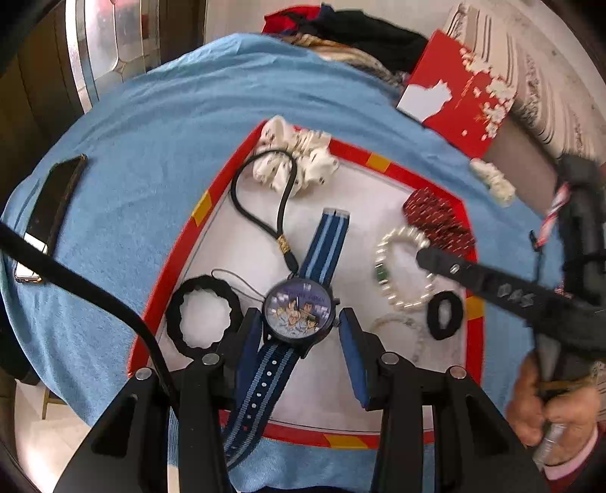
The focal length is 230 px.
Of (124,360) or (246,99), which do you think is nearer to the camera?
(124,360)

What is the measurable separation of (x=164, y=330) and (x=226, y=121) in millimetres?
248

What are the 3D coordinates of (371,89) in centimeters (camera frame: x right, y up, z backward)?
(15.2, 35.9, -39.9)

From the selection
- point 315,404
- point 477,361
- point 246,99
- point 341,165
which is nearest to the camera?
point 315,404

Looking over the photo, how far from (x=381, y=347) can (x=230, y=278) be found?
0.384ft

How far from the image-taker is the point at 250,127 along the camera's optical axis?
0.252 m

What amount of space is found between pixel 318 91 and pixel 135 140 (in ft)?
1.014

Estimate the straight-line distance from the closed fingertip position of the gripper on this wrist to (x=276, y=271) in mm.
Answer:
53

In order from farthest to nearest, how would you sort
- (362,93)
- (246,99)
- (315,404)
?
(362,93) → (246,99) → (315,404)

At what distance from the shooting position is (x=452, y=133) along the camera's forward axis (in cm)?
38.2

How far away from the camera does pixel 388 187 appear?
249 millimetres

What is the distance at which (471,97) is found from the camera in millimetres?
312

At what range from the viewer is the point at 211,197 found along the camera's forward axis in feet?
0.580

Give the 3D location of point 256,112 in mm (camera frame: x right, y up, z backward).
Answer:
(-62, 194, -272)

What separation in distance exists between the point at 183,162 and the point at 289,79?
0.294 m

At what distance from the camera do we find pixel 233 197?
0.193 meters

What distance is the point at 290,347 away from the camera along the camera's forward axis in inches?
4.54

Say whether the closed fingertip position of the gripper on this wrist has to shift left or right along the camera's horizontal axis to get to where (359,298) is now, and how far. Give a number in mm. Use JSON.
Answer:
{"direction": "right", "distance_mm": 46}

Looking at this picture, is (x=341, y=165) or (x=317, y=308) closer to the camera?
(x=317, y=308)

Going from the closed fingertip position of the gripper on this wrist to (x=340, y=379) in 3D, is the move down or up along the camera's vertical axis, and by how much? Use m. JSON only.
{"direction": "down", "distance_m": 0.054}

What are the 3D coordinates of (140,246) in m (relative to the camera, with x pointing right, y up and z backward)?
(-0.133, 0.007, -0.159)

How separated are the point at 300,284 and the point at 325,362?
0.227 ft

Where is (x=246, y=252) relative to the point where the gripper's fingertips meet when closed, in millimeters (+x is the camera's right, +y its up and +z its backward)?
(-42, 36, -46)

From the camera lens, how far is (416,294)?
191mm

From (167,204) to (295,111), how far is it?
0.225 m

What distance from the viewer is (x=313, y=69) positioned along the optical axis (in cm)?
37.9

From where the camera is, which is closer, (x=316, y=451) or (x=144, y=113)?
(x=316, y=451)
